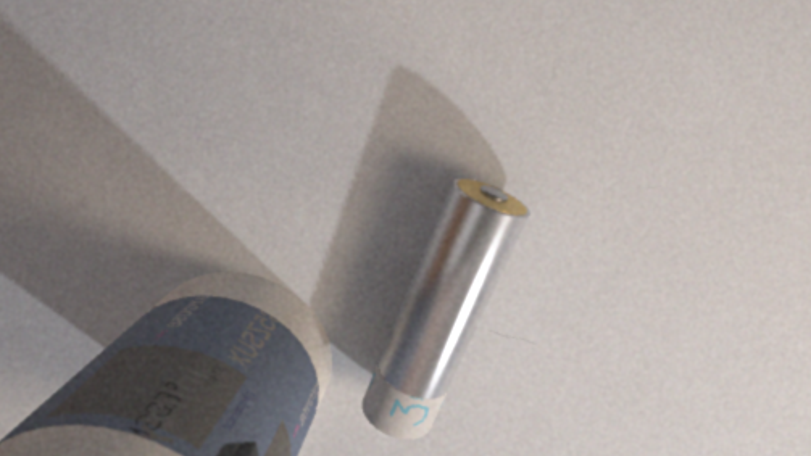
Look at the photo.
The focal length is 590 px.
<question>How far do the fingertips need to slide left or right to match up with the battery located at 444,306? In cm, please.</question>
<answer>2.3 cm to the left</answer>
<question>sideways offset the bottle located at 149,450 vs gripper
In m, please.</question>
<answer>0.071 m to the left</answer>
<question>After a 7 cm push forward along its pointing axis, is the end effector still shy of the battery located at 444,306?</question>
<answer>no</answer>
